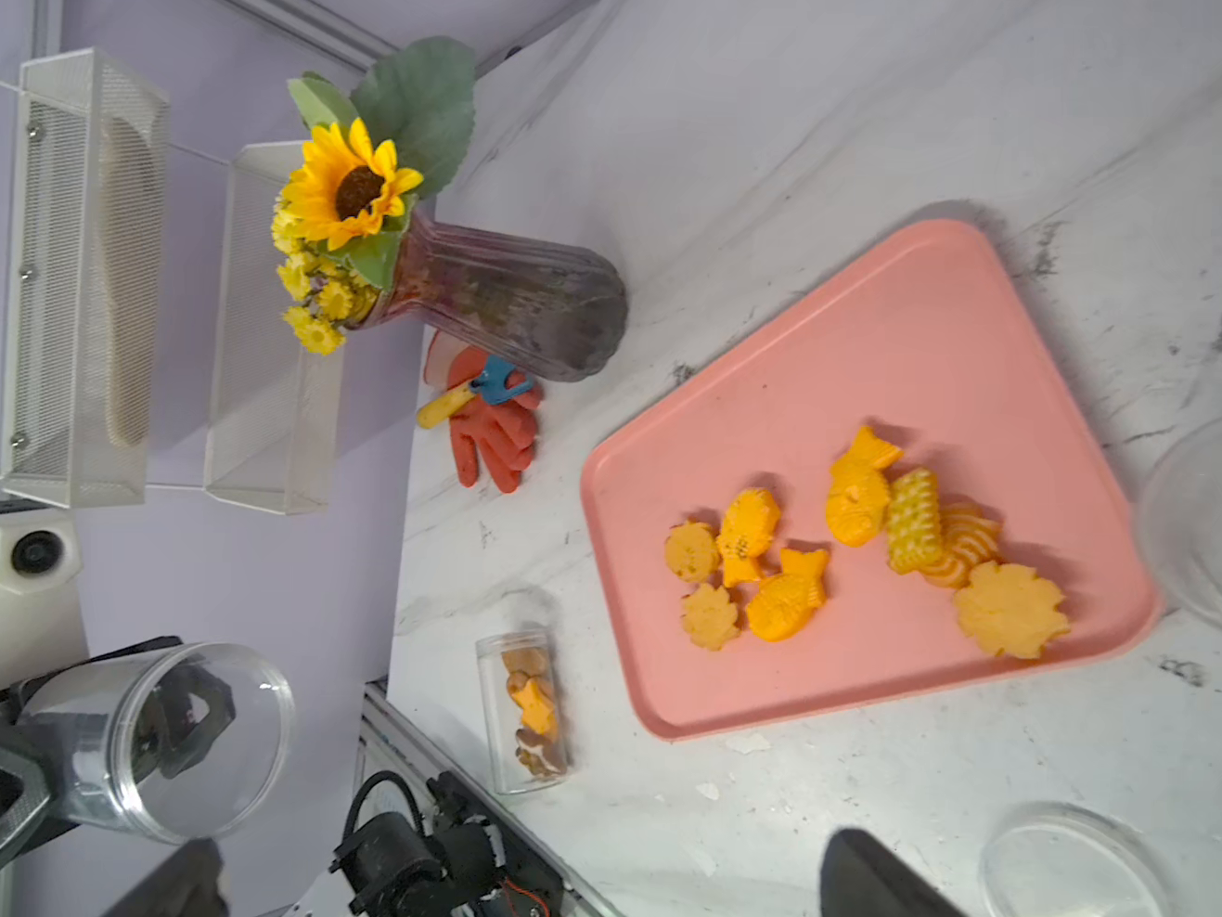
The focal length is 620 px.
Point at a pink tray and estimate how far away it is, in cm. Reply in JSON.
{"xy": [909, 349], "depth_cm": 34.4}
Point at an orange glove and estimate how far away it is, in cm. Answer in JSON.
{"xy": [488, 430], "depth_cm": 63.0}
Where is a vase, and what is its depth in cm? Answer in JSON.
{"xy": [532, 299], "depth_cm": 46.7}
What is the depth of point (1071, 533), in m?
0.29
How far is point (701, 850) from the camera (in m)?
0.44
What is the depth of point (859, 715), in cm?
36.2
